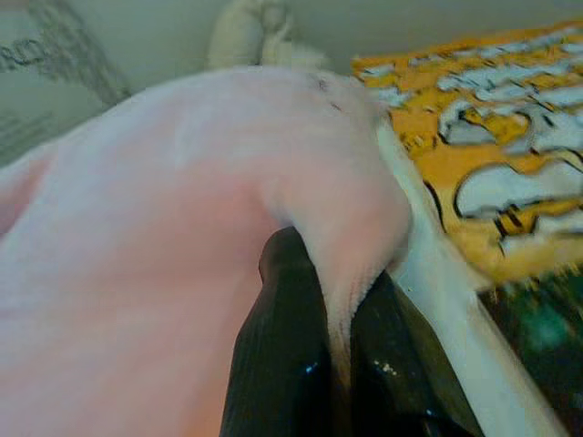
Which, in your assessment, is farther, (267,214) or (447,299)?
(447,299)

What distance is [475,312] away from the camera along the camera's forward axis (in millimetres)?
296

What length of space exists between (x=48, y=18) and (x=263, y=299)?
135.1 centimetres

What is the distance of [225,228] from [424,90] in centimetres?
80.2

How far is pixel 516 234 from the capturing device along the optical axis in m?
0.336

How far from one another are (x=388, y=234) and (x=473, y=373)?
0.240 metres

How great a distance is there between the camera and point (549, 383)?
22.6cm

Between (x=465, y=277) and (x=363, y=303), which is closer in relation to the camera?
(x=363, y=303)

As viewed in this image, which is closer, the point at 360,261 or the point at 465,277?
the point at 360,261

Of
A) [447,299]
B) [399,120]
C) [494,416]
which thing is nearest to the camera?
[494,416]

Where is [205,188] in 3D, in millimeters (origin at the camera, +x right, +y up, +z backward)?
(-27, 9, -115)

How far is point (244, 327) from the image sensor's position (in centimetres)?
6.5

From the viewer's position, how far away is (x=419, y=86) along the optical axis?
83.4cm

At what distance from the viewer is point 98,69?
3.849 ft

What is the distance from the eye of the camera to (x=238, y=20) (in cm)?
99.4

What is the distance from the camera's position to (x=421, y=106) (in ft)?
2.349

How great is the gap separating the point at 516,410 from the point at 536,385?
0.063 feet

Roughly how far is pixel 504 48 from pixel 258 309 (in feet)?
3.679

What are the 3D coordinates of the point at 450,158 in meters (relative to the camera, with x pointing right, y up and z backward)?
(0.214, 0.078, -0.498)

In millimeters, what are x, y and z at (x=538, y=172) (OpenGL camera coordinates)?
(279, 50, -416)

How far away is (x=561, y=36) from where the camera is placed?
91.3 centimetres

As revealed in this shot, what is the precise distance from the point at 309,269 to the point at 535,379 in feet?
0.793

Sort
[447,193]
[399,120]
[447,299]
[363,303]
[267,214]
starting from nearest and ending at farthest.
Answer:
1. [363,303]
2. [267,214]
3. [447,299]
4. [447,193]
5. [399,120]
